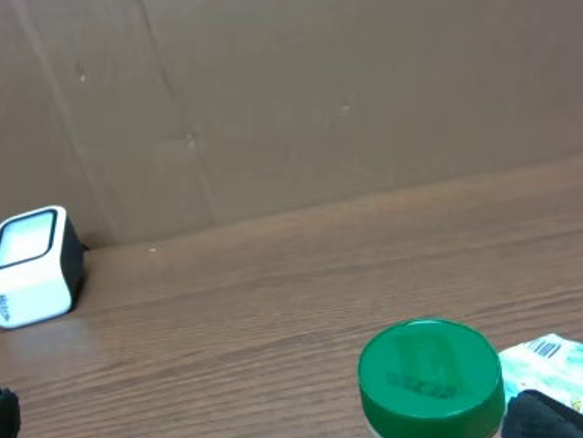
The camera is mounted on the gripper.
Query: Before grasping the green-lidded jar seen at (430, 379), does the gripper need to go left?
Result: nope
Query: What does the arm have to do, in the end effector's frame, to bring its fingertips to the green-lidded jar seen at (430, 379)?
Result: right: 2.8 in, down: 3.2 in and forward: 4.1 in
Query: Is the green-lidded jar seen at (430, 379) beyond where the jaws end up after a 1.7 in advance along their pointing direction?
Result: yep
